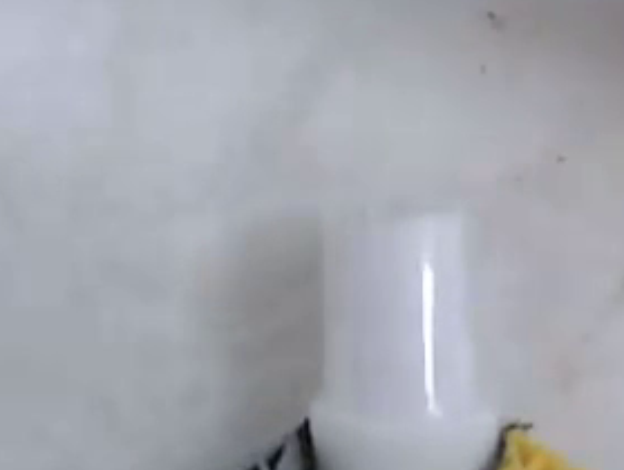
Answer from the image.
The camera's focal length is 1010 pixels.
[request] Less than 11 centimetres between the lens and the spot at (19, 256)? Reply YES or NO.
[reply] NO
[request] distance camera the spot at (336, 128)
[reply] roughly 15.4 centimetres
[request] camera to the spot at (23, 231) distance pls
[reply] roughly 14.6 centimetres
